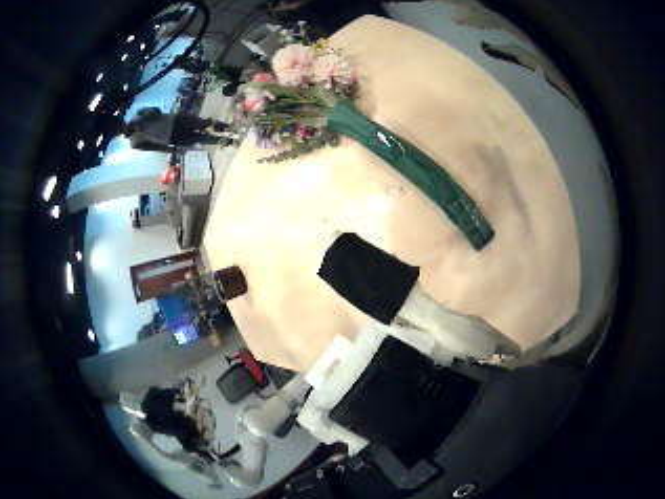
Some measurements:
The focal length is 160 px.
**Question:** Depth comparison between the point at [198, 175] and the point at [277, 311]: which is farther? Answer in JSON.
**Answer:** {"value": "point at [198, 175]"}

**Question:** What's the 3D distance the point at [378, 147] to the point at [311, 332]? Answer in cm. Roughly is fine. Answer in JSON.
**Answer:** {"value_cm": 42}

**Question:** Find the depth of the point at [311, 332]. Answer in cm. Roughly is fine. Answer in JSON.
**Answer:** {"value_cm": 39}

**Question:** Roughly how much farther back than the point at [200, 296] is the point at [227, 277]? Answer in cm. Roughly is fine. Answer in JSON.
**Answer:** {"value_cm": 9}

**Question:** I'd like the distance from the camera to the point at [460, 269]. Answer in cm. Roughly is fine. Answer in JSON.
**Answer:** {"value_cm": 18}

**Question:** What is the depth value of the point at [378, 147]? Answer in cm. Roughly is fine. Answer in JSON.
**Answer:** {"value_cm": 17}

